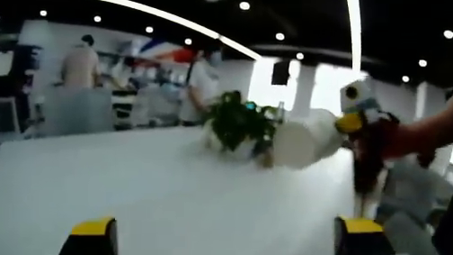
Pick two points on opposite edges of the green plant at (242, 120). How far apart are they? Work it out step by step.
True size ≈ 23.8 cm
Edges: (229, 149), (251, 102)
Apparent size = √((251 − 229)² + (149 − 102)²) = 52 px
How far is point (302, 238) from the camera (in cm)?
39.4
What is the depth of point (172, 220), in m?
0.406
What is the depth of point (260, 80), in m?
5.673
